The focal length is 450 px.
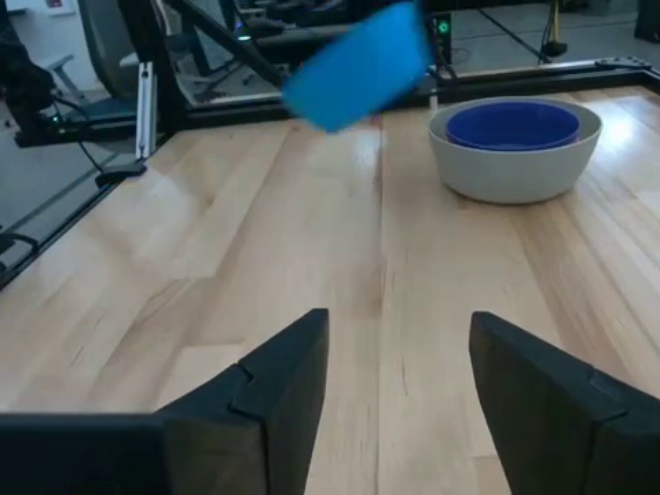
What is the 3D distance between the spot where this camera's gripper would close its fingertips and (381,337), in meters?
0.204

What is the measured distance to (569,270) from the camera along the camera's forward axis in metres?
0.333

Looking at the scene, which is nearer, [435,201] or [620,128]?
[435,201]

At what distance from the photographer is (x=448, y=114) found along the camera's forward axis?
18.42 inches

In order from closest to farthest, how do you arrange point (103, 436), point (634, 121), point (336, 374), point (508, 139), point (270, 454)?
point (103, 436) → point (270, 454) → point (336, 374) → point (508, 139) → point (634, 121)

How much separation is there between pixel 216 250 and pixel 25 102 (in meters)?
0.568

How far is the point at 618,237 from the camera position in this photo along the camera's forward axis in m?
0.355

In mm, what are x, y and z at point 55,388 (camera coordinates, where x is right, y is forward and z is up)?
(-183, 313, -95)

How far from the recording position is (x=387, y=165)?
1.725 feet

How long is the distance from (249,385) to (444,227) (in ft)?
1.166

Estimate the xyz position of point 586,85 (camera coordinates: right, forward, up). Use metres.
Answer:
(0.400, 0.659, 0.252)

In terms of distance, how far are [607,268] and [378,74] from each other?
0.228 meters

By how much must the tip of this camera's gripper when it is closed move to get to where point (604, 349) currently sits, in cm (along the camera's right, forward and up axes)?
(15.6, 16.2, -4.7)

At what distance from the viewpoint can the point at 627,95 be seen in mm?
612

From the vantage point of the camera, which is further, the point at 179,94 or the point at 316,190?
the point at 179,94

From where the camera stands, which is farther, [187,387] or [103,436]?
[187,387]

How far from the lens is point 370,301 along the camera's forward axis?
0.337m

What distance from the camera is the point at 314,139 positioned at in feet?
2.083

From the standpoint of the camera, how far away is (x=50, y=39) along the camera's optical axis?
11.367 feet

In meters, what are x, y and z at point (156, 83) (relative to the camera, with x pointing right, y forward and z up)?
(-0.264, 0.705, 0.252)

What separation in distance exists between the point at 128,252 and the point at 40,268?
8.1 centimetres

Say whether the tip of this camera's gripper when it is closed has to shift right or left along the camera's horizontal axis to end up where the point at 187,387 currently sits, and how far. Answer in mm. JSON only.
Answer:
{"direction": "left", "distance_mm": 111}

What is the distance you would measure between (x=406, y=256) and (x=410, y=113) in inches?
14.46

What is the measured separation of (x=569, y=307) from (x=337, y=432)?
185 millimetres

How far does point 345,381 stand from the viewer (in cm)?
28.1

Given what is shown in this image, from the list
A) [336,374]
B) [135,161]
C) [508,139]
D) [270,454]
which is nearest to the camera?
[270,454]

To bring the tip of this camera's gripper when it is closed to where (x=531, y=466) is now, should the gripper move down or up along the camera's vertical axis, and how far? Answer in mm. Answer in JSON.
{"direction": "down", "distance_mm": 18}
